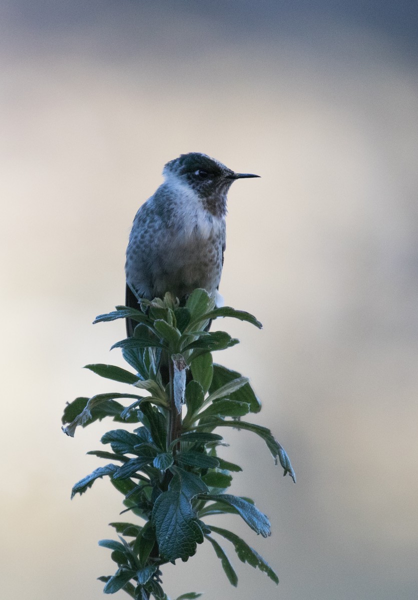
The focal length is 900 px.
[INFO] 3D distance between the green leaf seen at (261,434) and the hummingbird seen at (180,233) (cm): 13.6
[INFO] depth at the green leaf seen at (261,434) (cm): 29.2
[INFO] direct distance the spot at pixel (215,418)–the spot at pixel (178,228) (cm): 12.9
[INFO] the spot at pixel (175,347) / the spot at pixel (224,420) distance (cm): 2.9
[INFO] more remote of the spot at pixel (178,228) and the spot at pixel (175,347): spot at pixel (178,228)
